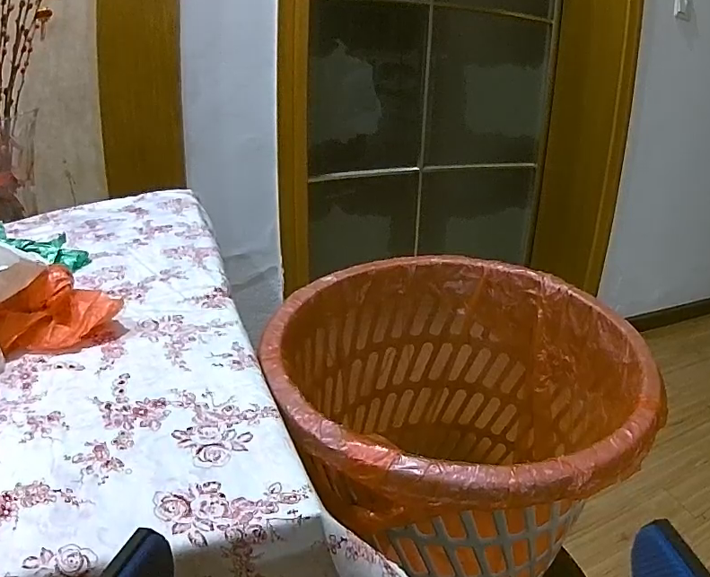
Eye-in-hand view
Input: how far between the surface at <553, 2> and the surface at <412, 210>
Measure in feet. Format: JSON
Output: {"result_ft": 2.8}
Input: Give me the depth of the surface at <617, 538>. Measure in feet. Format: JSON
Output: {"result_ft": 3.5}
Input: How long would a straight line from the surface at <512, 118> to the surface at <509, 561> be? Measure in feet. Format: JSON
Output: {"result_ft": 5.3}
